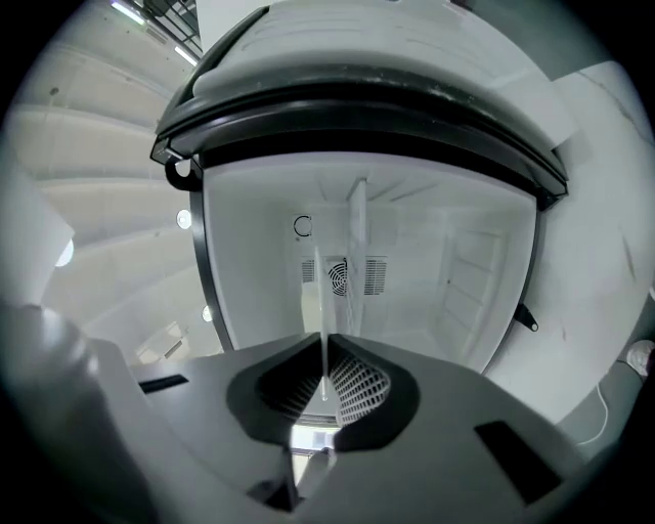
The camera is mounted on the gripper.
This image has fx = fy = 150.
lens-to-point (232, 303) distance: 0.167 meters
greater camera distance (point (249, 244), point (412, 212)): Point (412, 212)
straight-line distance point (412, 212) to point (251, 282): 0.356 meters
